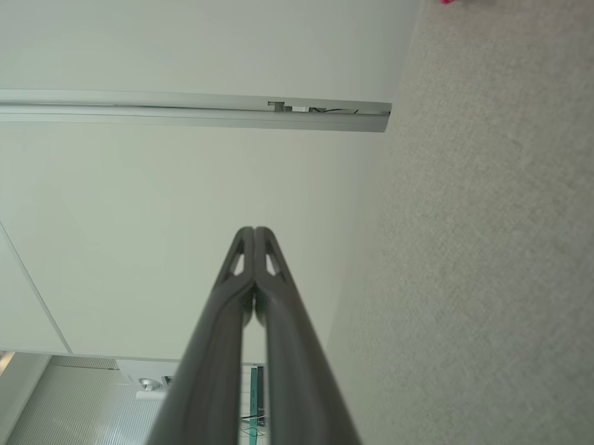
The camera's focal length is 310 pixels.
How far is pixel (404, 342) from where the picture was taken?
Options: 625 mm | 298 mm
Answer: 298 mm
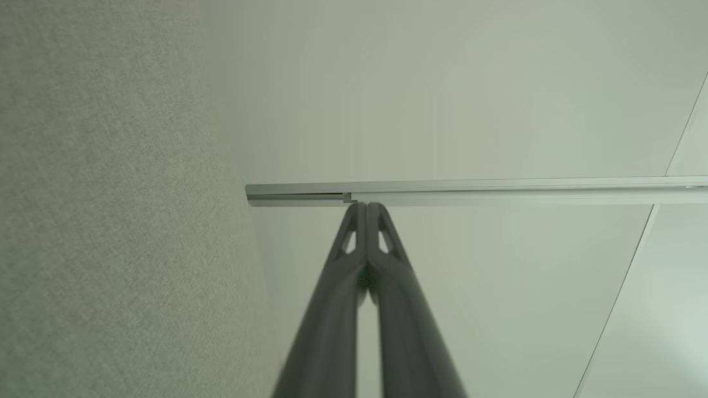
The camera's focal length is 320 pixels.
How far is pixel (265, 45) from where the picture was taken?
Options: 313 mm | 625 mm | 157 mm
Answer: 625 mm
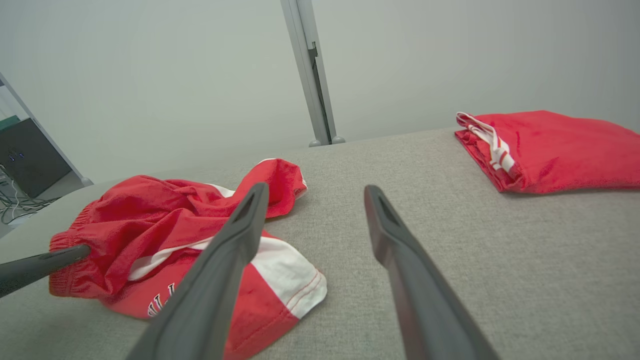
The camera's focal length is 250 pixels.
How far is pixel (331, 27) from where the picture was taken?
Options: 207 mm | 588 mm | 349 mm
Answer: 588 mm
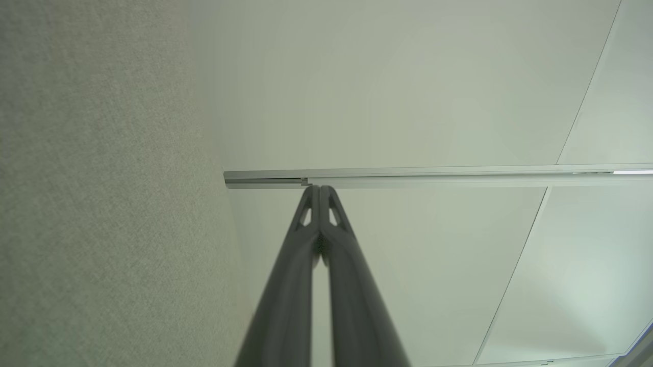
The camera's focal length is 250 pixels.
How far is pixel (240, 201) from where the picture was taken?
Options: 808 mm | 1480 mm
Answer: 808 mm
